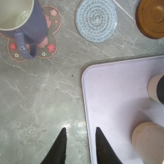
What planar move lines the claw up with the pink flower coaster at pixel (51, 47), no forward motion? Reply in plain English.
Before approaching the pink flower coaster at pixel (51, 47), the arm must first move 7.1 centimetres to the left and 5.5 centimetres up.
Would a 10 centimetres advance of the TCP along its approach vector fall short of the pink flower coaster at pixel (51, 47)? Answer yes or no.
yes
